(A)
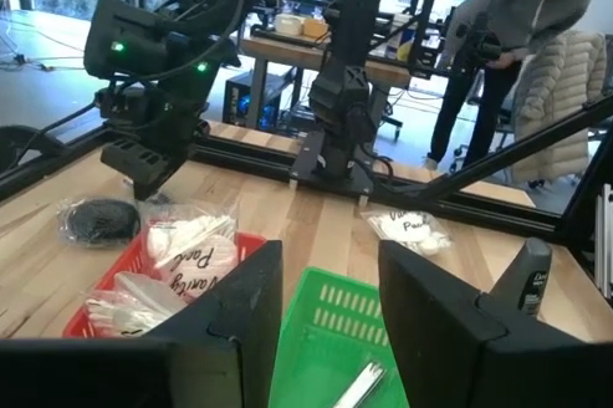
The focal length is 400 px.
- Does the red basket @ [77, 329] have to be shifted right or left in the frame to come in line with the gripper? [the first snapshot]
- Right.
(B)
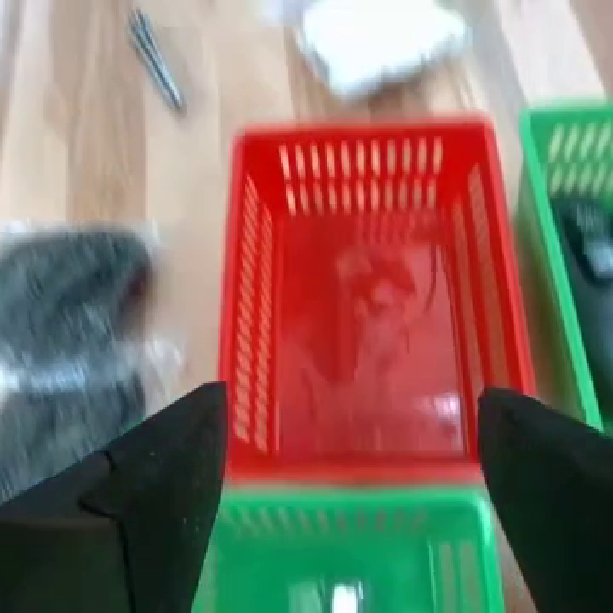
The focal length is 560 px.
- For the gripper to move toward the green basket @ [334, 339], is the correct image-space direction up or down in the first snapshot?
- Down.
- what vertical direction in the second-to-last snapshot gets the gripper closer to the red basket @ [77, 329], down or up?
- Down.
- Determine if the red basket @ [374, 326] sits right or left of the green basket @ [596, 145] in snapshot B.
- Left.
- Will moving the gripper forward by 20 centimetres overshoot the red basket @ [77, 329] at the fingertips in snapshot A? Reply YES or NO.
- YES.
